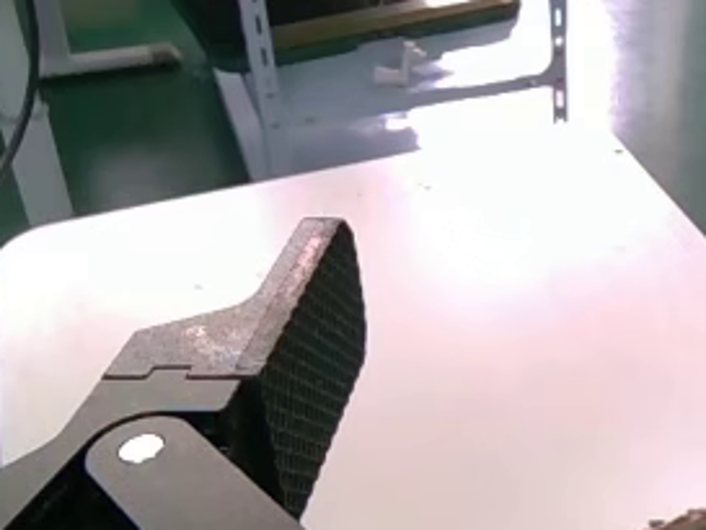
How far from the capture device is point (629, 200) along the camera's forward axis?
96.0cm

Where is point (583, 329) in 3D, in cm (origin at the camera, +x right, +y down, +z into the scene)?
(17.3, 5.0, 84.6)

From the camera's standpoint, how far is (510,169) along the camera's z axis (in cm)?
102.8

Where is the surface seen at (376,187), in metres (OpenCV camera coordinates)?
(0.024, -0.070, 1.036)

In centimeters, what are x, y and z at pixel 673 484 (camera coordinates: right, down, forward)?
(20.5, 14.3, 71.4)

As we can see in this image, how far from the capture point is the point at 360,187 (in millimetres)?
1040

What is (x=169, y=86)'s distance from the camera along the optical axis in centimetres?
246.3

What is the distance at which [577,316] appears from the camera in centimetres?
85.8

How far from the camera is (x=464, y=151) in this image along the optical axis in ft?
3.48

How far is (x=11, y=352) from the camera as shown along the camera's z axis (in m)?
0.93

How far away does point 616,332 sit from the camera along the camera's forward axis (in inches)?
32.94

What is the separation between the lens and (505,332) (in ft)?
2.81
